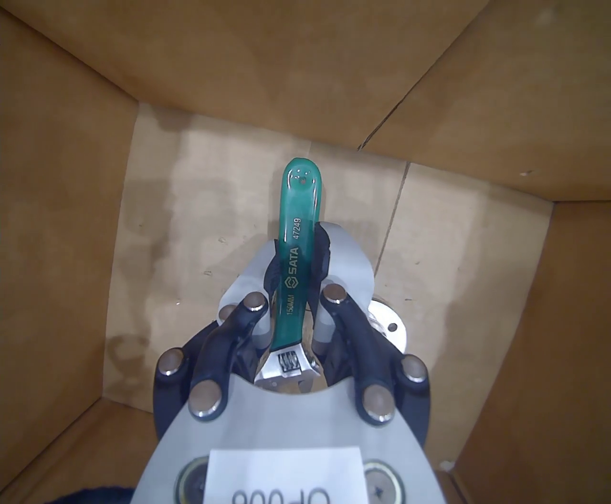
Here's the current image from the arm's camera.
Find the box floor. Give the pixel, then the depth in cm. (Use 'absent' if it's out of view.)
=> (190, 191), 14.9 cm
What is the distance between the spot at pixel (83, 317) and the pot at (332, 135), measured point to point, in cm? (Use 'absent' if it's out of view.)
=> absent
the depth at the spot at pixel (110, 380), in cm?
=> 16.5
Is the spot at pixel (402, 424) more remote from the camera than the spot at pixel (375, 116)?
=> no
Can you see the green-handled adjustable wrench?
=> yes
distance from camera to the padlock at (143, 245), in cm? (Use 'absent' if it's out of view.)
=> absent
